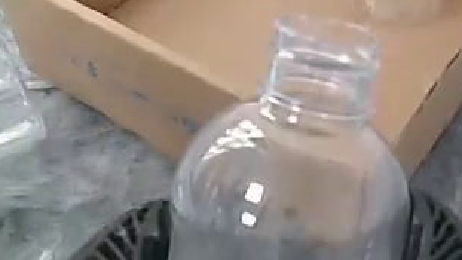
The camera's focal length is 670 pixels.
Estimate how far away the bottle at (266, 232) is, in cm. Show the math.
Real span ≈ 4.0 cm
Edge pixels: (174, 218), (397, 254)
Span in pixels = sqrt((397 - 174)^2 + (254 - 218)^2) = 226 px
Depth = focal length * real span / span in pixels = 670 * 4.0 / 226 = 11.9 cm
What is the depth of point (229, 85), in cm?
19.5
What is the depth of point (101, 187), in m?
0.237
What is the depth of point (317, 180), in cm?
11.5
